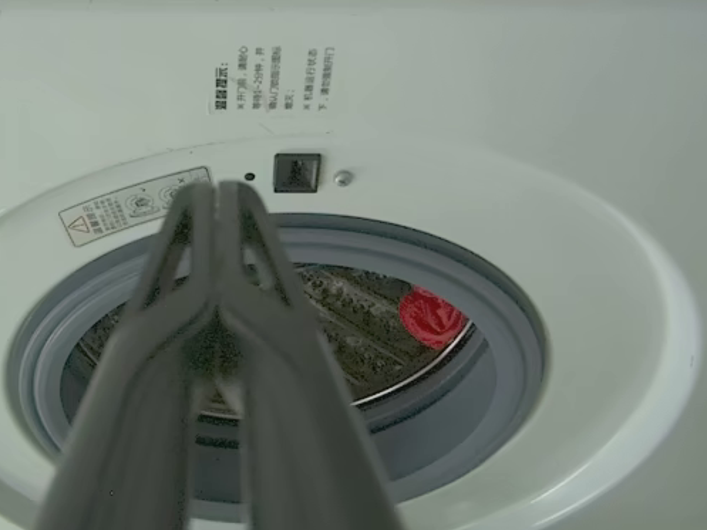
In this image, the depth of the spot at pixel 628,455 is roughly 549 mm.
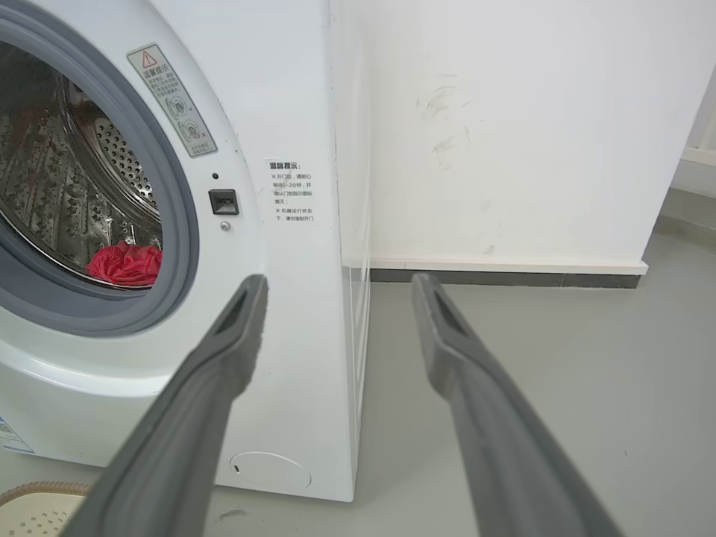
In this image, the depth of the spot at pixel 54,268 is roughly 464 mm.
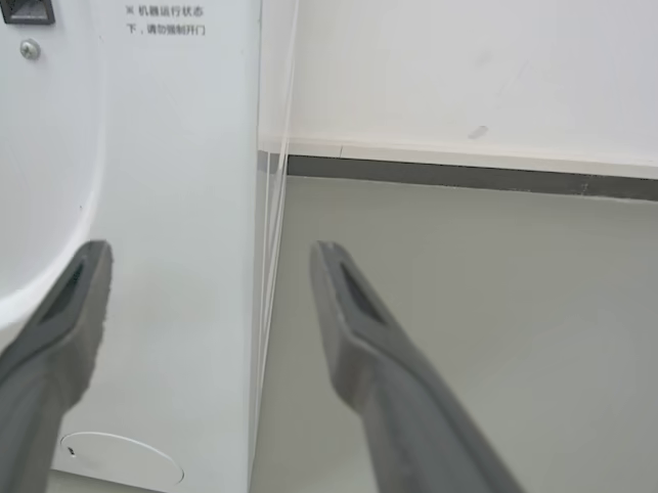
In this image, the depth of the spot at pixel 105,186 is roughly 223 mm.
